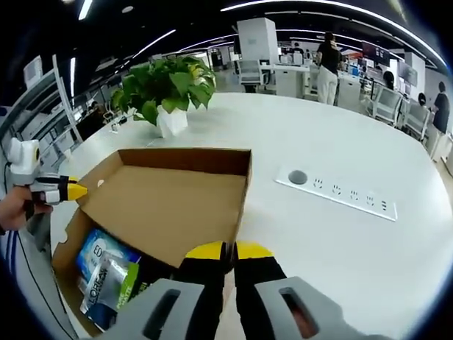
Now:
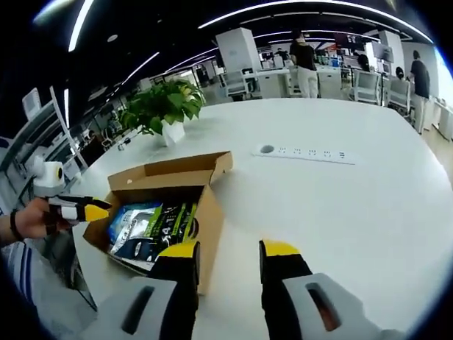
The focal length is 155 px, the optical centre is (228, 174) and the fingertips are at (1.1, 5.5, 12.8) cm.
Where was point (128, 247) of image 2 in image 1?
[99, 311]
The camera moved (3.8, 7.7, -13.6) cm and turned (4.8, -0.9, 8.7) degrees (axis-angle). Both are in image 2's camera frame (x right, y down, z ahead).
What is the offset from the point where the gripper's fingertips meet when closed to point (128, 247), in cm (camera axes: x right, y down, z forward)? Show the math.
Same point in image 1: (99, 311)
Lens distortion: too large to triangulate
Estimated depth ~ 19.9 cm
Right of the camera ~ -16.8 cm
Down from the camera ~ 12.4 cm
From the fingertips = (right, down, depth) - fingertips = (-16.8, 12.4, 19.9) - (1.1, 5.5, 12.8) = (-17.9, 6.9, 7.1) cm
Between the fingers? no
